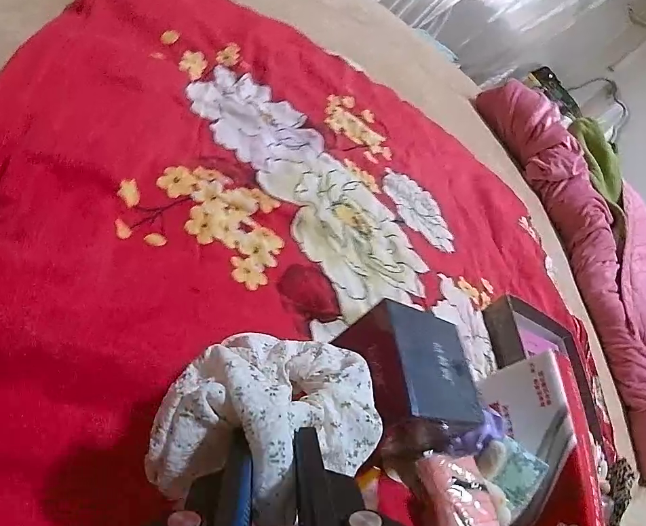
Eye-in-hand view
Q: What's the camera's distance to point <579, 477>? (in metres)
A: Roughly 0.238 metres.
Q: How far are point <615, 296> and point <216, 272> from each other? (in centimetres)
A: Roughly 98.4 centimetres.
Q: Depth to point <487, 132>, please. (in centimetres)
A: 112.2 centimetres.
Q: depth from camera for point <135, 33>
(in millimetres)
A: It's roughly 335 millimetres from the lens.
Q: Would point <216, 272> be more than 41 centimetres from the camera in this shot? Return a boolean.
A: false
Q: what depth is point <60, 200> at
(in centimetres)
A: I'd say 19.6 centimetres.
